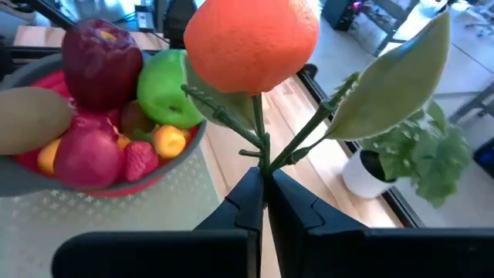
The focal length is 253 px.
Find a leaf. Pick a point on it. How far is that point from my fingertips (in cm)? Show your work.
Where the fingertips would meet: at (269, 180), depth ≈ 10.9 cm
Leaf: at (393, 77), depth ≈ 8.9 cm
Forward = object depth - fingertip depth = 8.9 - 10.9 = -2.0 cm
Right of the fingertips ≈ 4.3 cm
Down from the fingertips ≈ -4.0 cm
Straight-line distance = √(forward² + right² + down²) = √((-2.0)² + 4.3² + (-4.0)²) = 6.2 cm
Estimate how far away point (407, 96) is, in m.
0.089
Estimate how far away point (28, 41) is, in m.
0.583
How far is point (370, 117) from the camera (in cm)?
9.4
